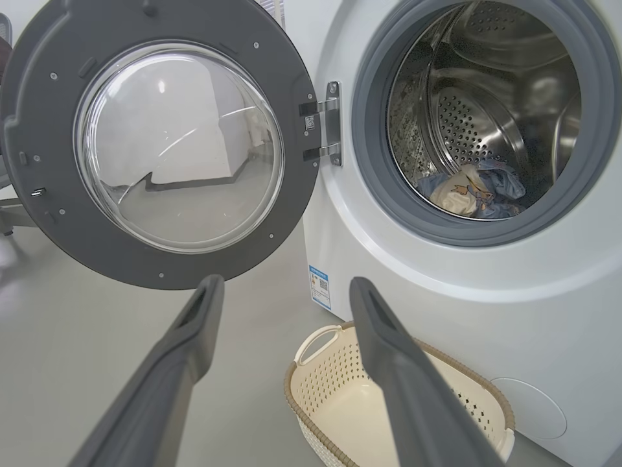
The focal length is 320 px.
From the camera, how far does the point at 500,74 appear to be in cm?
61.3

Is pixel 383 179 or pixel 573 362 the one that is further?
pixel 383 179

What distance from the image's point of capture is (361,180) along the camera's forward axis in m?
0.54

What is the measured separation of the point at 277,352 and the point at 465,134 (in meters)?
0.60

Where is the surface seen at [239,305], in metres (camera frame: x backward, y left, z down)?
(-0.842, 0.191, 0.192)

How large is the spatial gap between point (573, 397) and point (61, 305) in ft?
3.87

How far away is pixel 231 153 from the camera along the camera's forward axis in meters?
0.43

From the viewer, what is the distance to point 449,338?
0.52 meters

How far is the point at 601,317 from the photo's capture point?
0.36 meters

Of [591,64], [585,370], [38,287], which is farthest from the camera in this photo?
[38,287]

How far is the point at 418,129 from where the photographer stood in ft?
2.21

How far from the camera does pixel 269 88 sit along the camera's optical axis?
0.44 m

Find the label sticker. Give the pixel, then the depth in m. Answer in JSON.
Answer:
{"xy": [319, 287], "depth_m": 0.751}

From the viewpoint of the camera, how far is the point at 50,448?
0.51 m

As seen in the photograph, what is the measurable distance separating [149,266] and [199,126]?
23.1 centimetres

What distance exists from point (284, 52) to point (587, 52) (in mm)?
325

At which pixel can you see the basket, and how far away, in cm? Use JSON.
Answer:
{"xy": [329, 373], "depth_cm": 55.3}

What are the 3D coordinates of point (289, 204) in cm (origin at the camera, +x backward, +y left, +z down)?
(-54.3, 3.7, -4.9)

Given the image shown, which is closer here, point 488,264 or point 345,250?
point 488,264
